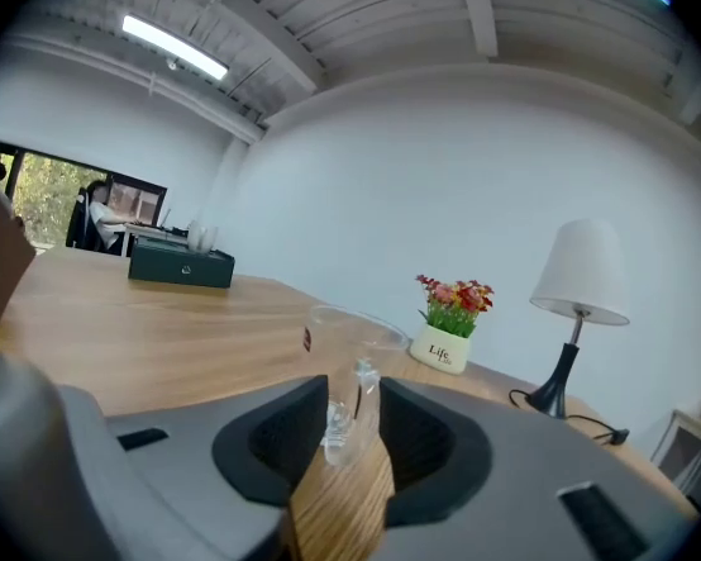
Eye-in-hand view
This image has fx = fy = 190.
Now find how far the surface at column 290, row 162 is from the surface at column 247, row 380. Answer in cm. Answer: 221.5 cm
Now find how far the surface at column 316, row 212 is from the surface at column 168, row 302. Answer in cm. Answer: 139.8 cm
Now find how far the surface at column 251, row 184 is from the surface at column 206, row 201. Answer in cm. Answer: 112.1 cm
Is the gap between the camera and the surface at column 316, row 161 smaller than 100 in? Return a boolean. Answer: True
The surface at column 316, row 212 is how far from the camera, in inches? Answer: 59.4 in
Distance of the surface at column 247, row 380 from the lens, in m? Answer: 0.162 m
